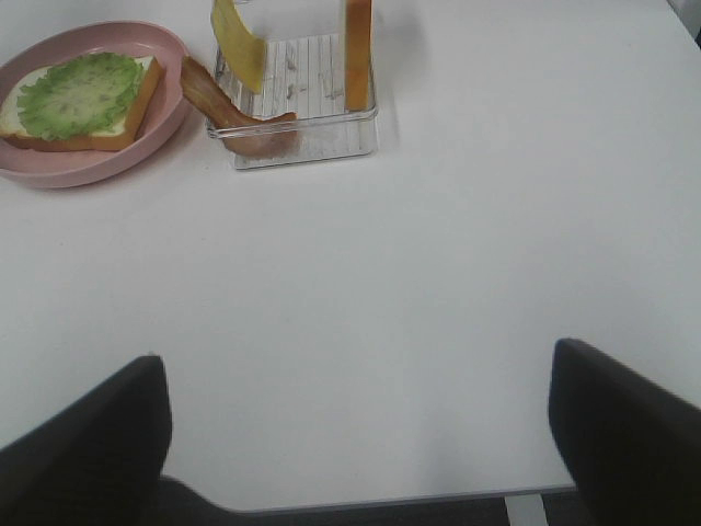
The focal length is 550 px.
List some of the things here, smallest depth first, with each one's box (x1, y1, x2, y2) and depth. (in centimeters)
yellow cheese slice: [345, 0, 372, 111], 41.0 cm
bread slice: [0, 56, 164, 152], 46.1 cm
pink plate: [0, 22, 189, 188], 49.9 cm
yellow cheese slice: [211, 0, 266, 93], 50.4 cm

